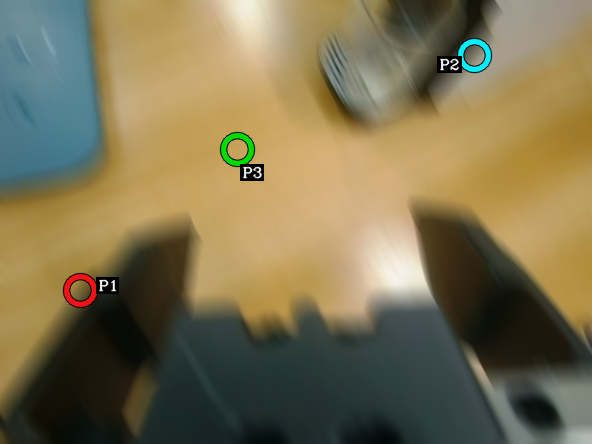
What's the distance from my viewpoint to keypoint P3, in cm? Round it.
28 centimetres

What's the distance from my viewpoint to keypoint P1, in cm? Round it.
24 centimetres

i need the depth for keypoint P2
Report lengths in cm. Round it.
24 centimetres

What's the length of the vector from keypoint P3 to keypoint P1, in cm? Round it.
18 centimetres

